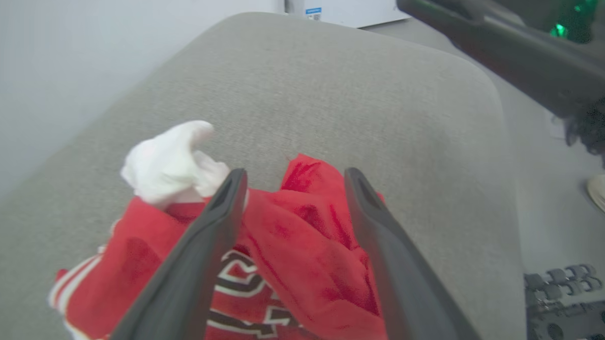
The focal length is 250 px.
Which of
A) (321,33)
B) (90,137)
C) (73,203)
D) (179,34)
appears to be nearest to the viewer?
(73,203)

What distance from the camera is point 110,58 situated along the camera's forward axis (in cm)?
43.1

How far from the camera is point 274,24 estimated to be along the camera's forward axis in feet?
1.522

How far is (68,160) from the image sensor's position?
26.0cm

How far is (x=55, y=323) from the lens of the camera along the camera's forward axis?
16.7cm

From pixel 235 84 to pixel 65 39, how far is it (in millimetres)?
292

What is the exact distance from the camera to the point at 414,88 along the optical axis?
13.87 inches

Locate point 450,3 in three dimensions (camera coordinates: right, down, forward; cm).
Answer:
(8.6, -9.7, 13.6)

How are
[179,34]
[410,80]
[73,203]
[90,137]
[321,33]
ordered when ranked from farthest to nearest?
[179,34], [321,33], [410,80], [90,137], [73,203]

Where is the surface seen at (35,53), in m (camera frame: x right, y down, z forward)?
(-0.392, -0.171, 0.334)

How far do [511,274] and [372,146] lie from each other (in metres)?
0.176

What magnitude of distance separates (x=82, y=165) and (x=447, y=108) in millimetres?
444

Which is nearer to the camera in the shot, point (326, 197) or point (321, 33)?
point (326, 197)

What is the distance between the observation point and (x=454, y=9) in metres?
0.137

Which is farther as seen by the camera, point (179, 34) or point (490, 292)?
point (179, 34)

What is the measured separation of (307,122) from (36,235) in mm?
277

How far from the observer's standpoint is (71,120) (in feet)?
1.363

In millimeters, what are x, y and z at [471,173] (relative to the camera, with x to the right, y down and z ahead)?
(192, 4, 279)

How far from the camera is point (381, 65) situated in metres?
0.384

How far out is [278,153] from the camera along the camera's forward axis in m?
0.263

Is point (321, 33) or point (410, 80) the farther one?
point (321, 33)

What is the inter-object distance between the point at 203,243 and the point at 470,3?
17.5 cm

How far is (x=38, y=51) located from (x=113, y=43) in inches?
4.49
